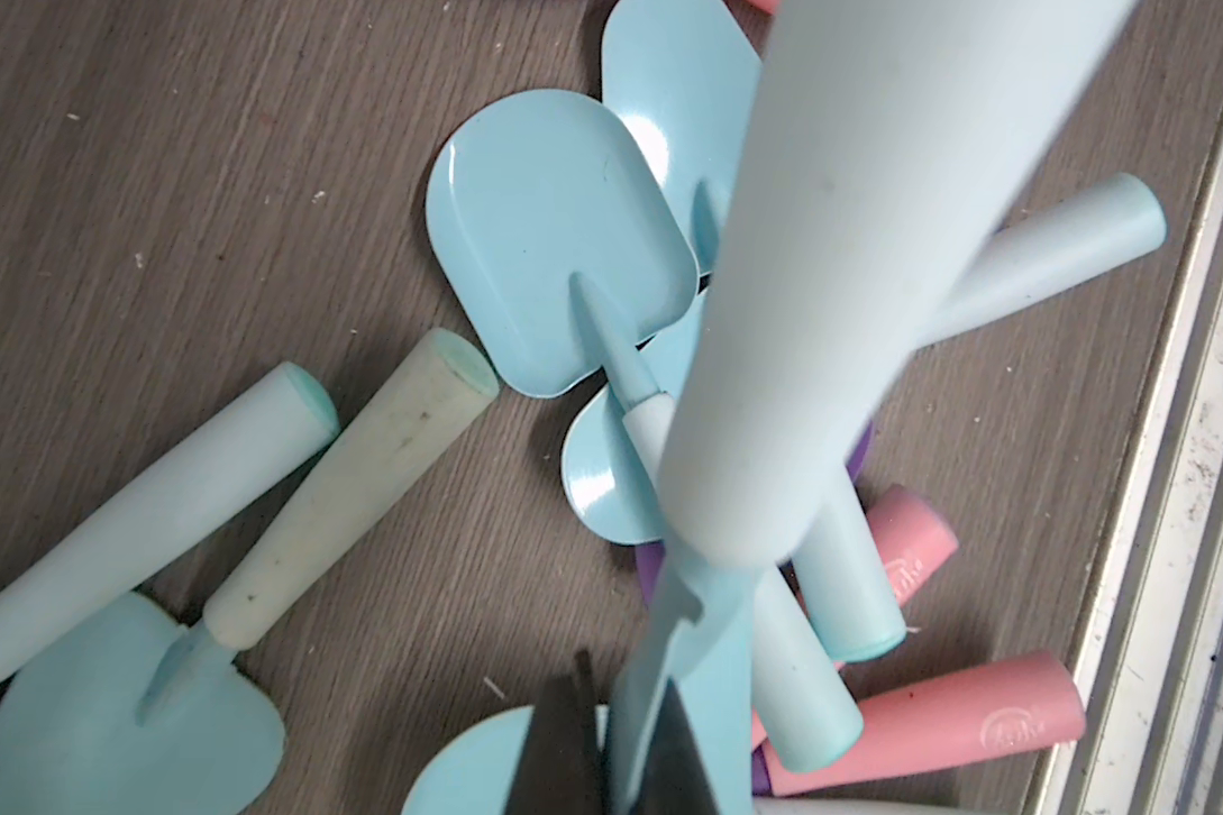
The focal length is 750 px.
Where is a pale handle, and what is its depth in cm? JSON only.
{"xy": [444, 382], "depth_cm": 19.7}
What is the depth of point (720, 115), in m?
0.245
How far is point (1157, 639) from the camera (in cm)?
28.6
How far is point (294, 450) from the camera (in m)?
0.204
